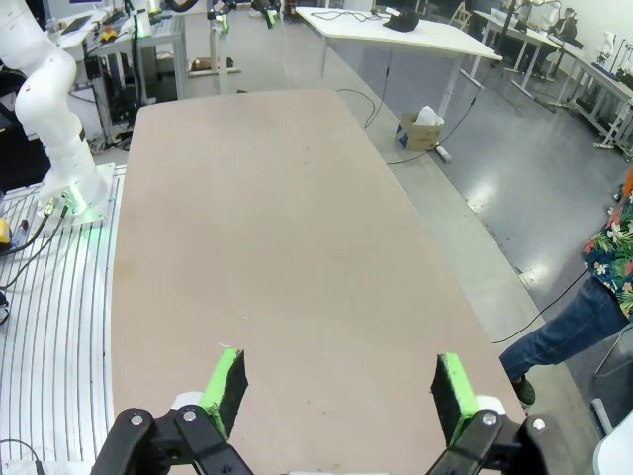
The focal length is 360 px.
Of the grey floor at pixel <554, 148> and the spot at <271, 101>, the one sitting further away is the grey floor at pixel <554, 148>.
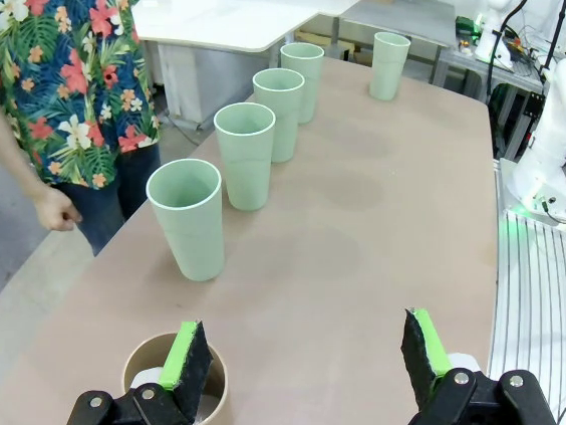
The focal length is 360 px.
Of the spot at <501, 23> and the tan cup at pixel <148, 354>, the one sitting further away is the spot at <501, 23>.
